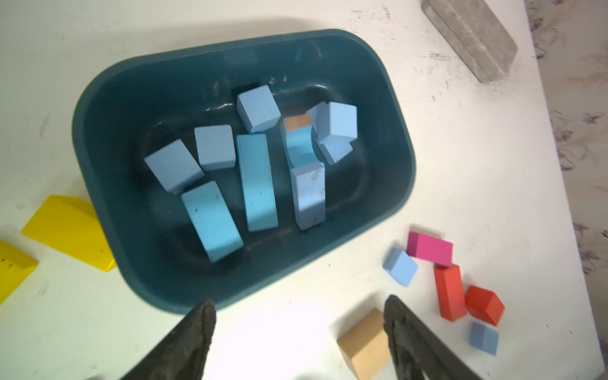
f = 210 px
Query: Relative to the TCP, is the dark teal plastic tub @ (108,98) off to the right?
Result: no
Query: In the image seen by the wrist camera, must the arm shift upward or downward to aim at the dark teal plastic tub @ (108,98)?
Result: up
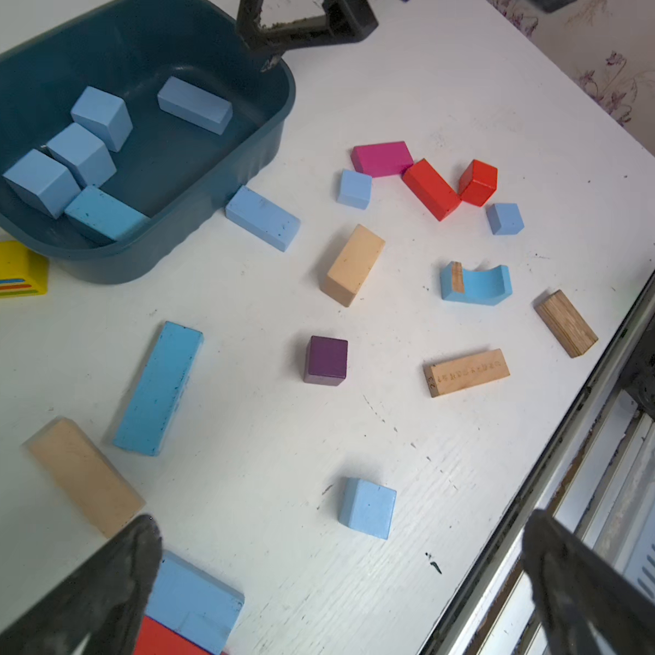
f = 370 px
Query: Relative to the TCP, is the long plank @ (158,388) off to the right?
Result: no
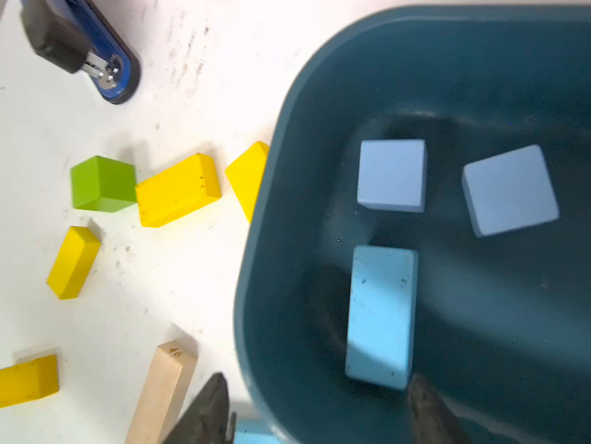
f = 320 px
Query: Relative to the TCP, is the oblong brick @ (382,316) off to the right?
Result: yes
